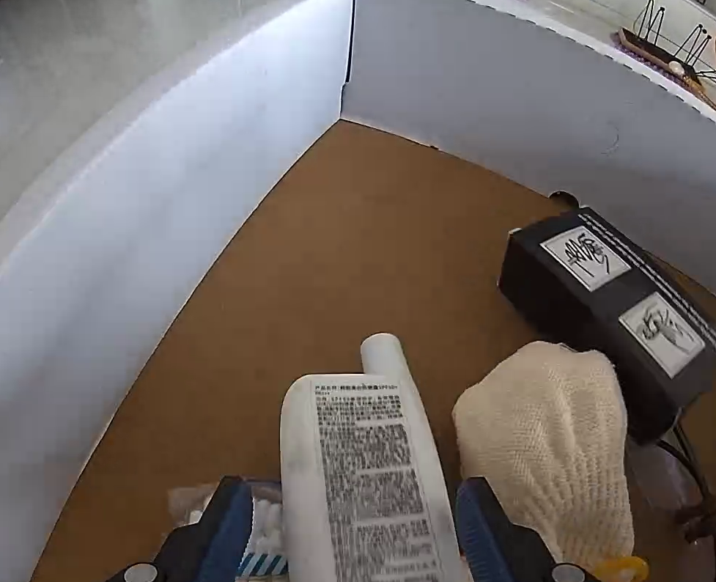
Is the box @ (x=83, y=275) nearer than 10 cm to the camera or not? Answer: no
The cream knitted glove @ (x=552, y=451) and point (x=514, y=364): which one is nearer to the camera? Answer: the cream knitted glove @ (x=552, y=451)
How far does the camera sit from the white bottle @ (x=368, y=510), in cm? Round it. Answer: approx. 11 cm
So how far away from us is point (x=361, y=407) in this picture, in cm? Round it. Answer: approx. 13 cm
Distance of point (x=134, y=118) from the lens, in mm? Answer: approx. 130 mm
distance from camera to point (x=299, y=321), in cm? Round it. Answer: approx. 19 cm
